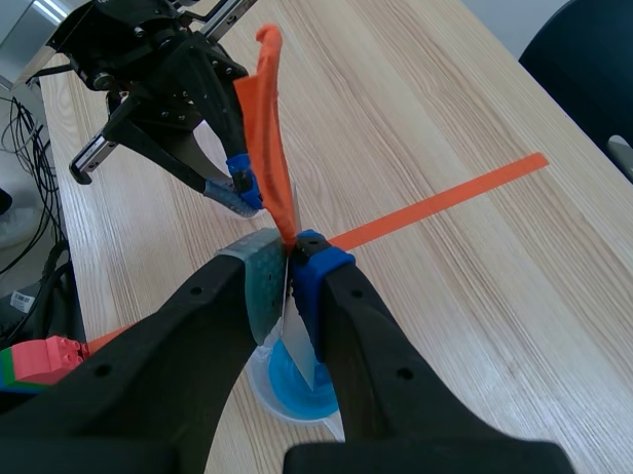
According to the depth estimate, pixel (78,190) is 50 centimetres from the camera.
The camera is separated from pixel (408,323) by 40 centimetres.
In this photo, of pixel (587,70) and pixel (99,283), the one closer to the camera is pixel (99,283).
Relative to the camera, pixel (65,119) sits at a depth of 54 centimetres.
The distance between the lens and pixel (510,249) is 42 centimetres.
